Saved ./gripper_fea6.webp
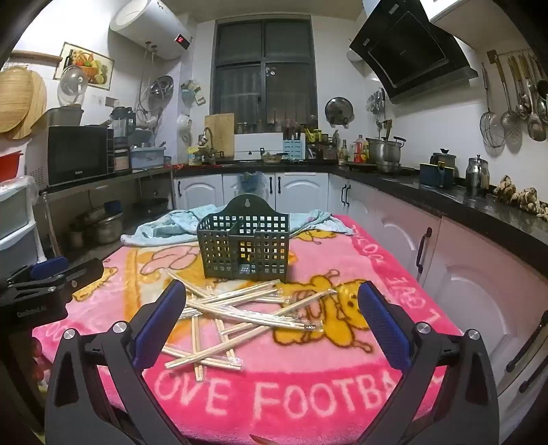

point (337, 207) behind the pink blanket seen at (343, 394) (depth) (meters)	1.199
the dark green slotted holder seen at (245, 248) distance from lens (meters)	0.411
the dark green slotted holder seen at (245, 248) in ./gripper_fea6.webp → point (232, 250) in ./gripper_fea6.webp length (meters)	0.028
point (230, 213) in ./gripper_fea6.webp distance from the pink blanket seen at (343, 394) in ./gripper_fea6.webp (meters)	0.389
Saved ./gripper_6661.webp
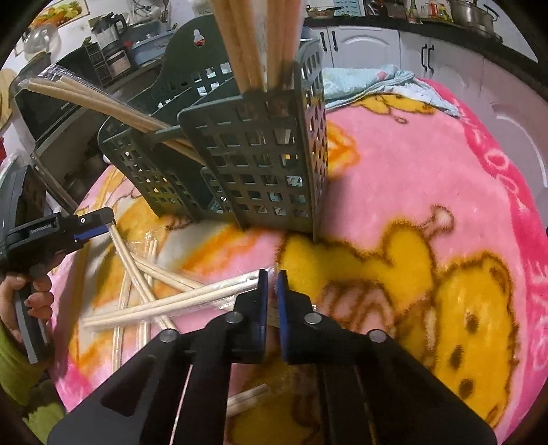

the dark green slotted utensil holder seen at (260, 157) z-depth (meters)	0.107
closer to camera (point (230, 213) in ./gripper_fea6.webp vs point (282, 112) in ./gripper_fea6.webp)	point (230, 213) in ./gripper_fea6.webp
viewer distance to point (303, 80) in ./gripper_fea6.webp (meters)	1.882
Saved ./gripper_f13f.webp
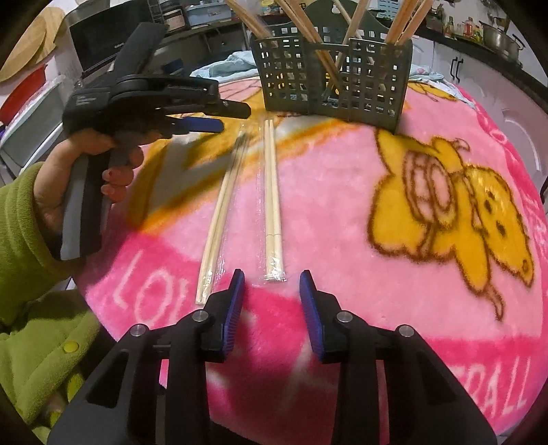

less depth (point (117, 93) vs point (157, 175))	point (117, 93)
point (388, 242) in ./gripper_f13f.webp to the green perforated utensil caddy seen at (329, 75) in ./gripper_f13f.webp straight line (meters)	0.187
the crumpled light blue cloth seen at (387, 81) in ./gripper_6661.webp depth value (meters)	0.279
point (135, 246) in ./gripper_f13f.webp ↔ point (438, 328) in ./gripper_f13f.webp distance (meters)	0.241
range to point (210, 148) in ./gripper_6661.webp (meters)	0.106
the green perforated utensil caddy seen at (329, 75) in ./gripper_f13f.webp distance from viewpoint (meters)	0.184
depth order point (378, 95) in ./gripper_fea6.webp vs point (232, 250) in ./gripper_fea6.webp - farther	point (378, 95) in ./gripper_fea6.webp
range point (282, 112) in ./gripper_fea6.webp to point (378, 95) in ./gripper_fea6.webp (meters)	1.022
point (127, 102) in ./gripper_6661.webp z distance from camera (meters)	0.140
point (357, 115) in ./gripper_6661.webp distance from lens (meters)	0.240
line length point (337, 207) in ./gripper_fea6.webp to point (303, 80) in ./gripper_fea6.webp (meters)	1.543
